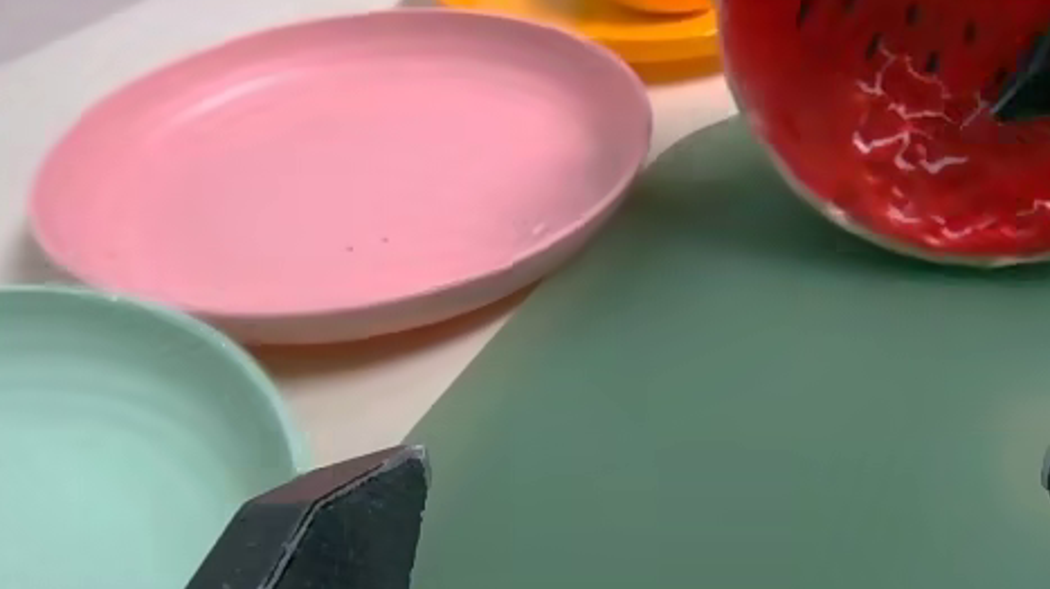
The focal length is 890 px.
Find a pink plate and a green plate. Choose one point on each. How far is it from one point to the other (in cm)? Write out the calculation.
Pink plate: pixel (329, 180), depth ≈ 30.1 cm
Green plate: pixel (109, 428), depth ≈ 21.6 cm
Gap in the image plane ≈ 8.5 cm
Depth gap = 30.1 - 21.6 = 8.5 cm
Distance = √(gap in the image plane² + depth gap²) = √(8.5² + 8.5²) = 12.0 cm
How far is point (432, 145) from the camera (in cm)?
31.6
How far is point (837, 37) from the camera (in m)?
0.241
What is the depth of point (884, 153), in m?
0.249
